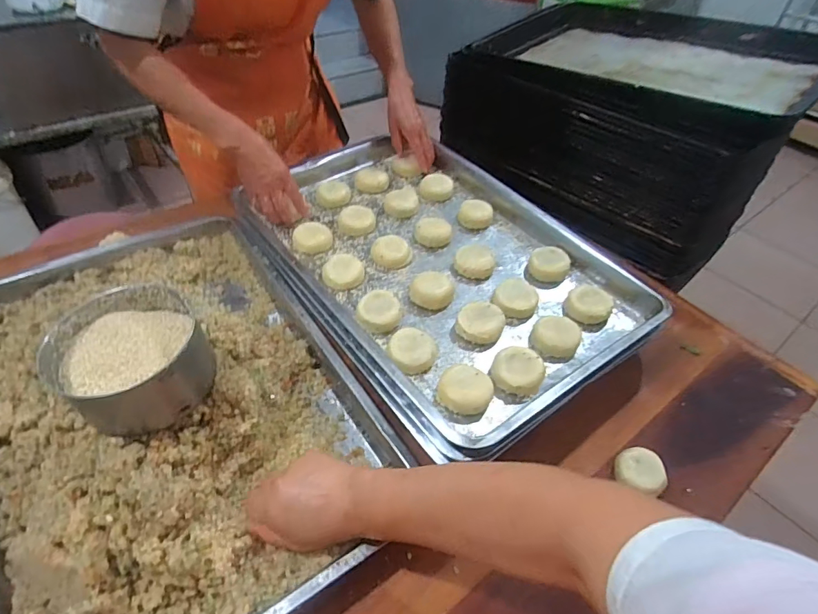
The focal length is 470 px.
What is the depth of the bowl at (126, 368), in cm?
48.3
